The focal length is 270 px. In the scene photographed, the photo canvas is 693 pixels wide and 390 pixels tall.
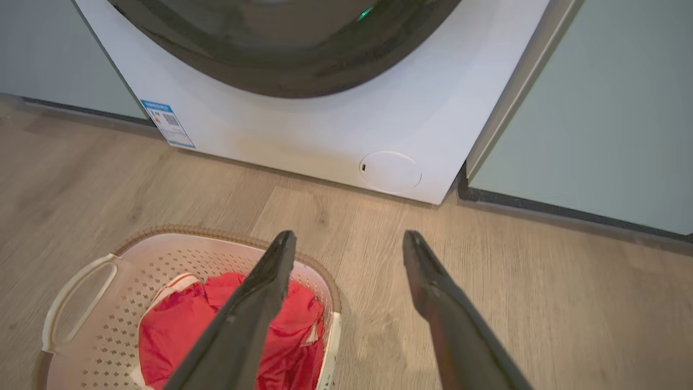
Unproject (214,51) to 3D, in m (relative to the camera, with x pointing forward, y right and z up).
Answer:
(0.339, -0.167, 0.181)

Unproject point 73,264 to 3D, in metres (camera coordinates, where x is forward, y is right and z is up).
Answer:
(0.462, -0.492, -0.131)

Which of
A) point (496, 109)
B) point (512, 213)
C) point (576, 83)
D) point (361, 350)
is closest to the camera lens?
point (576, 83)

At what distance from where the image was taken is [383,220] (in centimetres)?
53.1

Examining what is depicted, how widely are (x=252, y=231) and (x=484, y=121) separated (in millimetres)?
429

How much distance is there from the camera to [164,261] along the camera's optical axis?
1.168 feet

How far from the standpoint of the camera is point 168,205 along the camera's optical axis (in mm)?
542

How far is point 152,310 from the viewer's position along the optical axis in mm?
357

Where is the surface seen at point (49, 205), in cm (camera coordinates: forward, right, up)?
(54.0, -63.0, -2.8)

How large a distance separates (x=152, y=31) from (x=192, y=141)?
0.264 m

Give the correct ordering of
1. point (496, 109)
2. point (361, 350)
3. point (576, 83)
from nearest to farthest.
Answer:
point (576, 83) < point (496, 109) < point (361, 350)

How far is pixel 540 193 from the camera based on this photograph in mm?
454

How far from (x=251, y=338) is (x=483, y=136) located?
0.420 metres

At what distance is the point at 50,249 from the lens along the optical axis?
47.8 cm

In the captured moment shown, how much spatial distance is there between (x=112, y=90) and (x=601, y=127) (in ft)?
2.705

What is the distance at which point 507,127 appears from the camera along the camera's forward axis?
0.365 metres

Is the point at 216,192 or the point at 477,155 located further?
the point at 216,192

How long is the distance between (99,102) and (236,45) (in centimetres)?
45.9

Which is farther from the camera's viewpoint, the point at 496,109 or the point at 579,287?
the point at 579,287

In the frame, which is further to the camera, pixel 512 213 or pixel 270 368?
pixel 512 213

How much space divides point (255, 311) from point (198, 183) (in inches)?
22.86

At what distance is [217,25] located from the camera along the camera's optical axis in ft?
1.055

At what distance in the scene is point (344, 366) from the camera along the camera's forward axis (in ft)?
1.277
